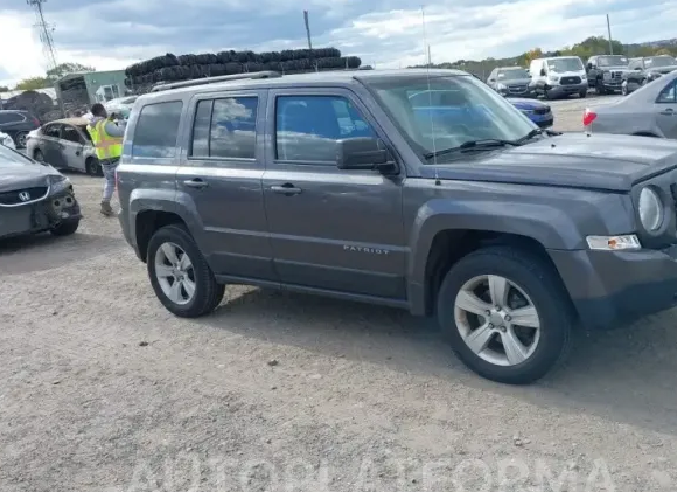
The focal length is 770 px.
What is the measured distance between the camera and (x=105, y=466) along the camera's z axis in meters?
4.08

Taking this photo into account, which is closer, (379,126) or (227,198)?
(379,126)

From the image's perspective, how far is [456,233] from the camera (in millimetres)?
4575

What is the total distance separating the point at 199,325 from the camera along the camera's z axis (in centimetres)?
622

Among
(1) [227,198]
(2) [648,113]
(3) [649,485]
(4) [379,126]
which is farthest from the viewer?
(2) [648,113]

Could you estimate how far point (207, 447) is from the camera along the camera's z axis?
4165 millimetres

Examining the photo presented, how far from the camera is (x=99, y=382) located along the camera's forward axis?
527 centimetres

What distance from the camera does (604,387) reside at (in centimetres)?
431

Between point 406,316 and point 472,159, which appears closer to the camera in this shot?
point 472,159

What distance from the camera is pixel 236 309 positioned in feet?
21.4

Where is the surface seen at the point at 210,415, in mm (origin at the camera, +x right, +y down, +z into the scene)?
(-741, 982, 4541)

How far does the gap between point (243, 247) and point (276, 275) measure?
329 mm

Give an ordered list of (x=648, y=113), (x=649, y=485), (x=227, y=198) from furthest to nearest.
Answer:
(x=648, y=113), (x=227, y=198), (x=649, y=485)

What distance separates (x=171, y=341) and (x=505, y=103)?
10.1 feet

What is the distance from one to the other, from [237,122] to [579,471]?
339 centimetres

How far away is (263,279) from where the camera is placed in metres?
5.72

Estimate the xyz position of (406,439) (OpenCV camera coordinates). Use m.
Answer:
(0.35, 1.00, 3.99)

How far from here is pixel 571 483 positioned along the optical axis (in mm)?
3424

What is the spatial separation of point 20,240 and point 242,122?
6710 mm

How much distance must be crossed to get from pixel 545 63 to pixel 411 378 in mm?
28774

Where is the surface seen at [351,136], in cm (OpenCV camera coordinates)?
(9, -70, 491)

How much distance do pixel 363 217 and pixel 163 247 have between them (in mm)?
2143
